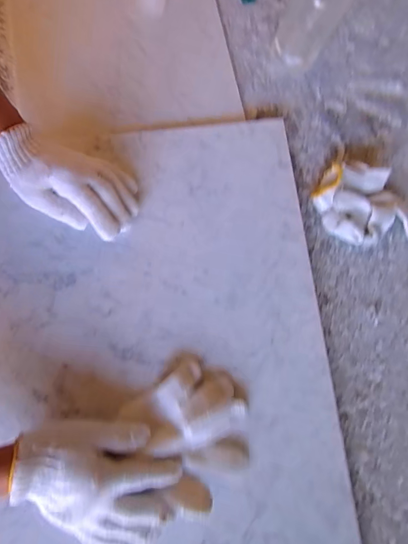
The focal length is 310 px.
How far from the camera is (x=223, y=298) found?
37.9cm

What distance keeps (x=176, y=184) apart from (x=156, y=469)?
1.038 ft

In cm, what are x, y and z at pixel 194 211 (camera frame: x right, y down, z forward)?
(-1.4, -8.0, 38.4)

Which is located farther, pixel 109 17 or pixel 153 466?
pixel 109 17

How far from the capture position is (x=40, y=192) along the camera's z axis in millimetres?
306

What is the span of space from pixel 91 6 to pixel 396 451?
0.72 m

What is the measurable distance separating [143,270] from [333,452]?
29.7cm

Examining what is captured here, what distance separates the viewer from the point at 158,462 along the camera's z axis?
0.35m

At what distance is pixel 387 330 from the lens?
1.381 ft

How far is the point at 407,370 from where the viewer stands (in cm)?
42.3

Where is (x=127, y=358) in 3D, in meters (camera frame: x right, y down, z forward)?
(-0.092, 0.097, 0.367)

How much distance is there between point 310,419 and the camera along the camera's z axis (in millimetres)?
381

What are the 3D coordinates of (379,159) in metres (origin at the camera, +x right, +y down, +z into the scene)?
(0.244, -0.162, 0.433)

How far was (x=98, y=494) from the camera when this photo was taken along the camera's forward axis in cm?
32.0

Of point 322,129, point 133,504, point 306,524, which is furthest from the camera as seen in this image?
point 322,129

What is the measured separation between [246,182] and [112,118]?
0.656 ft

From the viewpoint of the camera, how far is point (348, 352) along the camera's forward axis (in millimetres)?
417

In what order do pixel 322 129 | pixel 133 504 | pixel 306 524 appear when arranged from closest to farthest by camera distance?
1. pixel 133 504
2. pixel 306 524
3. pixel 322 129

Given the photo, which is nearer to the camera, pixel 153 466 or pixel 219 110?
pixel 153 466

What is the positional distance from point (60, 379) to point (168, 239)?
203 millimetres

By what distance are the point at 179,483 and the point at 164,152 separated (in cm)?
37.4

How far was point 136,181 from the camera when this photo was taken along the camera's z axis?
367mm

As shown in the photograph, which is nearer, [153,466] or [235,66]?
[153,466]
